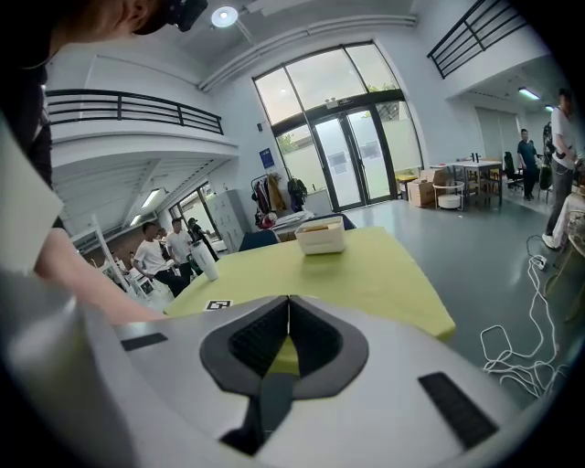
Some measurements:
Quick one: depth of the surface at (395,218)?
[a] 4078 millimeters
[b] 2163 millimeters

[b] 2163 millimeters

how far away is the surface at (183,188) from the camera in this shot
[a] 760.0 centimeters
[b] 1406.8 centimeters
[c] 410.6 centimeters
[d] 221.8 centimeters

[c] 410.6 centimeters

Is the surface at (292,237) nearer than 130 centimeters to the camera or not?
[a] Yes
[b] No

[b] No

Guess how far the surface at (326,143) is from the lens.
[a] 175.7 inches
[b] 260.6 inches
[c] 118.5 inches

[c] 118.5 inches

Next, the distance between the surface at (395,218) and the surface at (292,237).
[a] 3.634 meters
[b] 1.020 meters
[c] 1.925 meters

[c] 1.925 meters

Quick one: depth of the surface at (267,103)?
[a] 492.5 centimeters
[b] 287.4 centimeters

[b] 287.4 centimeters

